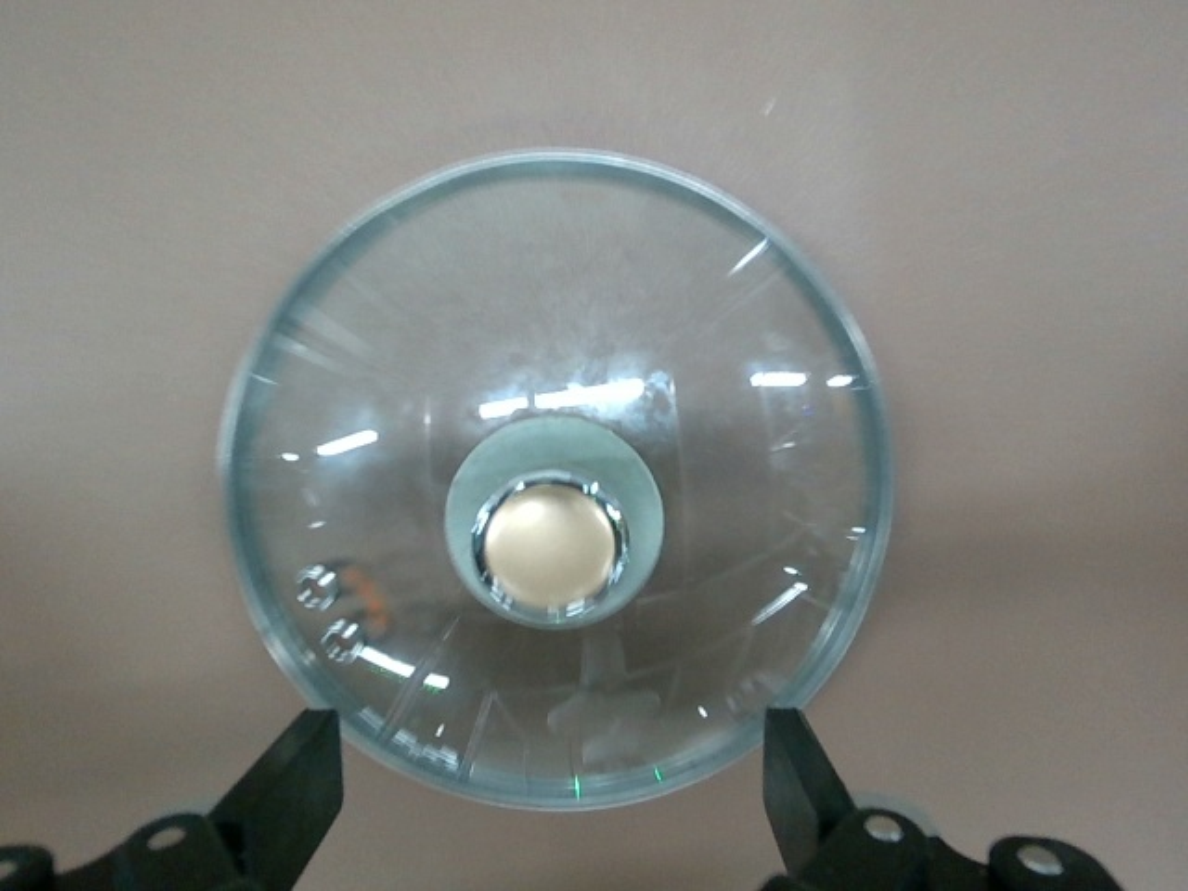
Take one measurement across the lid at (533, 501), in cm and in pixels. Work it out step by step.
True size ≈ 23.9 cm
Edges: (306, 694), (807, 269)
Apparent size = √((807 - 306)² + (694 - 269)²) = 657 px
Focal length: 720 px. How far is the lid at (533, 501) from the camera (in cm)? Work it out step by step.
Distance = focal length × true size / apparent size = 720 × 23.9 / 657 = 26.2 cm
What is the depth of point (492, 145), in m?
0.24
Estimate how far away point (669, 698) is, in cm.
27.3
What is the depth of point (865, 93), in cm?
24.4
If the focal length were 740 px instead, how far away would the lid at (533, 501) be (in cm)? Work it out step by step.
Distance = focal length × true size / apparent size = 740 × 23.9 / 657 = 26.9 cm
